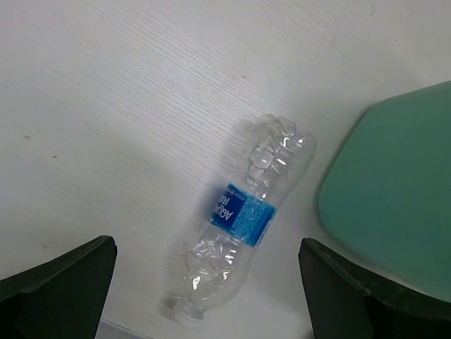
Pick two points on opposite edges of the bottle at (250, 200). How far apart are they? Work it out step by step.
Physical size ~ 25.4 cm
Edge pixels: (183, 325), (293, 122)
Size in the image = sqrt((293 - 183)**2 + (325 - 122)**2) = 231 px
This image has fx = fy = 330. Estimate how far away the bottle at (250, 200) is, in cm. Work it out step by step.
Depth = focal length * physical size / size in the image = 330 * 25.4 / 231 = 36.3 cm
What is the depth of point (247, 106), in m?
0.35
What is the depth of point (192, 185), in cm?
34.8
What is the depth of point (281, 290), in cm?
39.5
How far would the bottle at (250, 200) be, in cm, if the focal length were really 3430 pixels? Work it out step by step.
Depth = focal length * physical size / size in the image = 3430 * 25.4 / 231 = 377.2 cm
